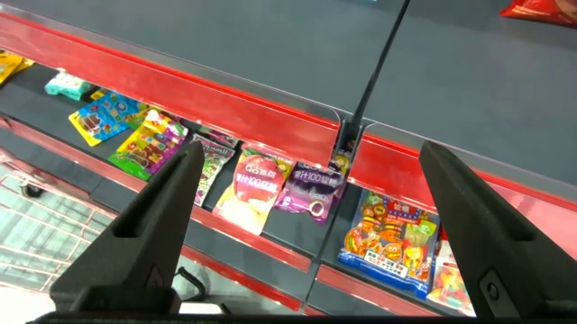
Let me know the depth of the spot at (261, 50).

The camera is 9.6 inches from the spot at (261, 50).

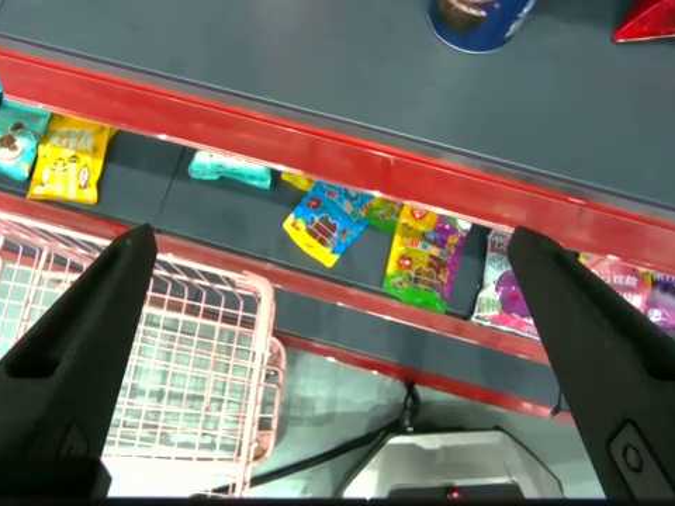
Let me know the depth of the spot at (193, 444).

The camera is 40.6 inches from the spot at (193, 444).

